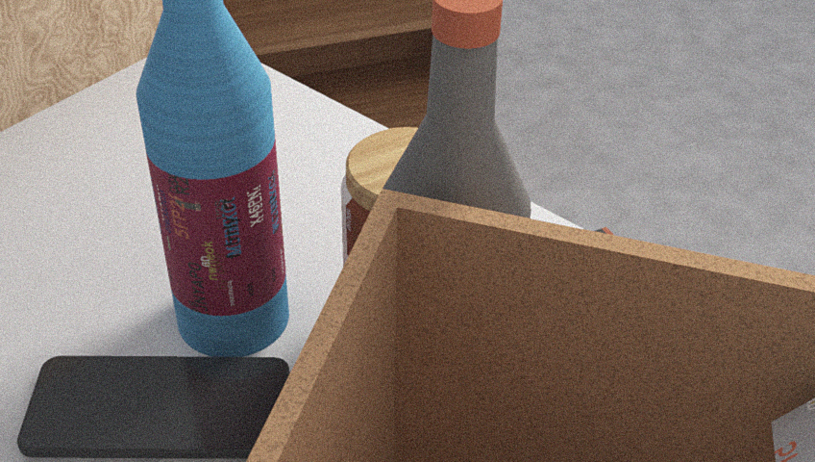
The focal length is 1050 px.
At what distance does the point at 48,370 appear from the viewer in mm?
671

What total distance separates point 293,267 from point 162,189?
16.8 cm

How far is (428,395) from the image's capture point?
1.793ft

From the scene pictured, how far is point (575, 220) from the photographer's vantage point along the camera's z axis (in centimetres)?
200.2

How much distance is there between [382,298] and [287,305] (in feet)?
0.805

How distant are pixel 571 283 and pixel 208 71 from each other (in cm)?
23.0

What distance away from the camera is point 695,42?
2497mm

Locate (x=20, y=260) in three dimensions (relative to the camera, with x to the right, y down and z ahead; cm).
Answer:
(-27.9, 2.1, 76.0)

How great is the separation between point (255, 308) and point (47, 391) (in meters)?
0.138

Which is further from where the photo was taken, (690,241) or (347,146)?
(690,241)

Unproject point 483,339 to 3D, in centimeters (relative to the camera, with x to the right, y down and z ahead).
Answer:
(3.7, 5.2, 50.8)

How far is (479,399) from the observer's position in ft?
1.763

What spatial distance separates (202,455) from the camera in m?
0.628

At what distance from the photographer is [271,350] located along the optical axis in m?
0.699

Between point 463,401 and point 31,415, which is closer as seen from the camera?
point 463,401

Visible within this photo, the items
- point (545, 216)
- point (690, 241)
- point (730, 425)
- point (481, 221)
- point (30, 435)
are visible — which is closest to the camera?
point (481, 221)

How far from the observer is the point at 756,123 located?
2.253 metres

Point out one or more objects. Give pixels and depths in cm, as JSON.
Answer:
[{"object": "phone", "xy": [150, 406], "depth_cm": 65.1}]
